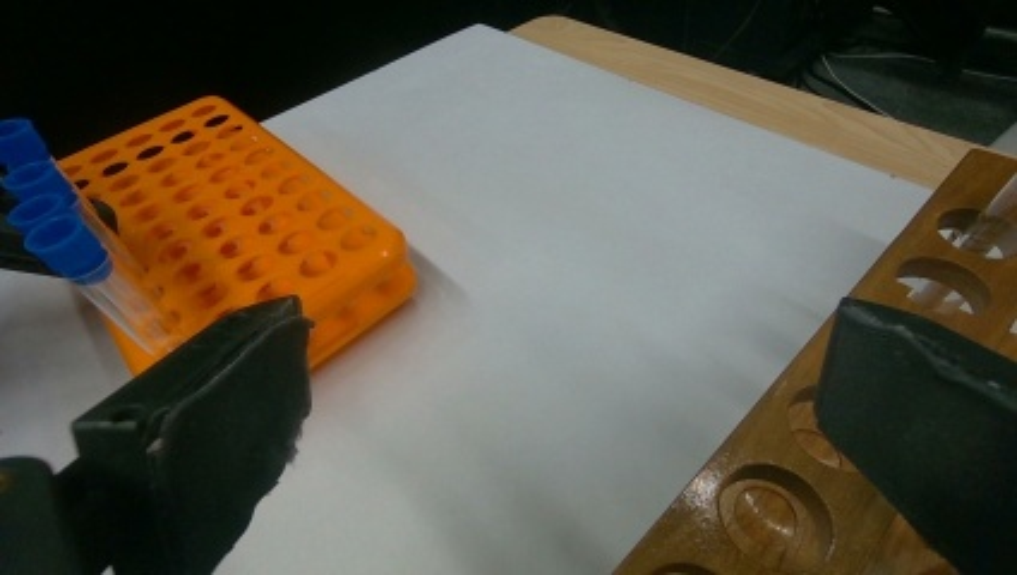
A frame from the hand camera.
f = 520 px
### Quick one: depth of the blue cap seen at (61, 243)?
It's about 15.8 cm away.

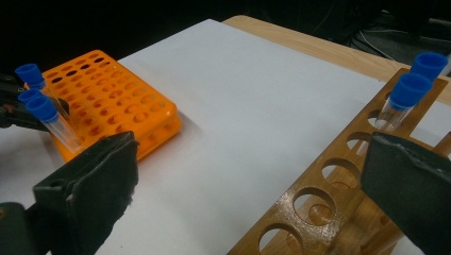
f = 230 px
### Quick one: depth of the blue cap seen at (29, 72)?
It's about 19.8 cm away.

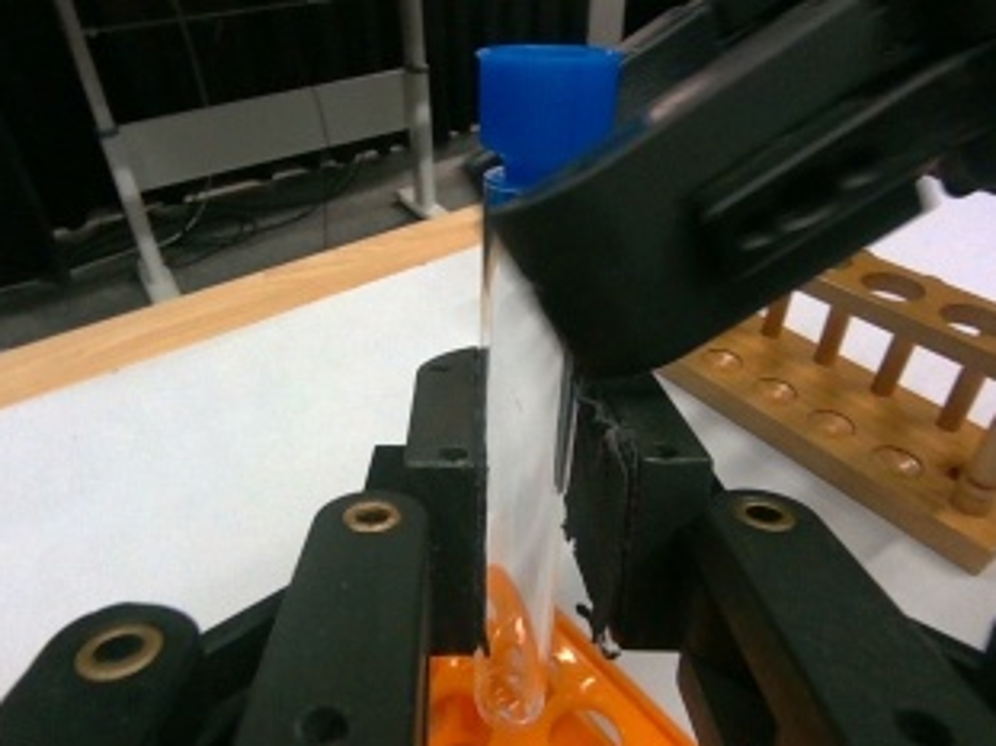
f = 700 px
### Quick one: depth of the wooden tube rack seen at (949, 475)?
It's about 27.9 cm away.

